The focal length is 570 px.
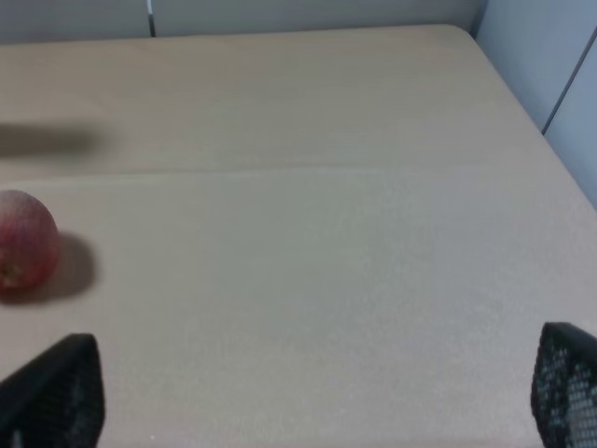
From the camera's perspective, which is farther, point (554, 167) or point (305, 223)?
point (554, 167)

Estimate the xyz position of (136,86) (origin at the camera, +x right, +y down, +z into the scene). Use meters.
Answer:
(-0.168, -0.142, 0.589)

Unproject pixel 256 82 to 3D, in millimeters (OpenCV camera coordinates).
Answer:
(-48, -152, 611)

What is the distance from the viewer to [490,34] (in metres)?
0.719

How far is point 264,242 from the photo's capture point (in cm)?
47.3

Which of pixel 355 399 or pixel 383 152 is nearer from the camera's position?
pixel 355 399

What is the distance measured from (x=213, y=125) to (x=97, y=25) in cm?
19.6

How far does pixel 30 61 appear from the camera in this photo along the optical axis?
600 mm

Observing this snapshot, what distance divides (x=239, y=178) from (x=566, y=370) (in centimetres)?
43.4

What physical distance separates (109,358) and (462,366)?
250mm

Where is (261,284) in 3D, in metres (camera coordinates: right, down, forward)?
(-0.030, 0.047, 0.446)

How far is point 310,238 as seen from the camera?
1.574 ft

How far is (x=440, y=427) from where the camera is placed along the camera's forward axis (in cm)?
38.4

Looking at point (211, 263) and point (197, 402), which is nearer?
point (197, 402)

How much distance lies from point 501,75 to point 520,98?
52 millimetres

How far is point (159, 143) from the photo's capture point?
1.766ft

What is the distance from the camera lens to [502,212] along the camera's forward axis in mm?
517

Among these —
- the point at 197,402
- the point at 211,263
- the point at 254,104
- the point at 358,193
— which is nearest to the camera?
the point at 197,402

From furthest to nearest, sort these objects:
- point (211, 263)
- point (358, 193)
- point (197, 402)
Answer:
point (358, 193) > point (211, 263) > point (197, 402)

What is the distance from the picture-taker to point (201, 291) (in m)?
0.437

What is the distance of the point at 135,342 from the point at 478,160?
1.186 ft

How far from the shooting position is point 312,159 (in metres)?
0.542

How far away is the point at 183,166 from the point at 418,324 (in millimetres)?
251
